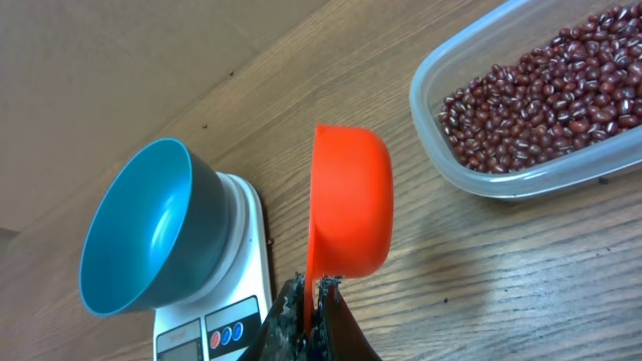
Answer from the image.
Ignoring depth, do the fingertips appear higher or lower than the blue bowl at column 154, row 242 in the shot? Lower.
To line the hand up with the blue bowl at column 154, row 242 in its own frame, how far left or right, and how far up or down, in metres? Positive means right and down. (-0.187, 0.147)
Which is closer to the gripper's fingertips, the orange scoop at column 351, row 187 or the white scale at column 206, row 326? orange scoop
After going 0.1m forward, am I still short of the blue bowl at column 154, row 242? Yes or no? Yes.
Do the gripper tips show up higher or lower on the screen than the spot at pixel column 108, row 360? Higher.
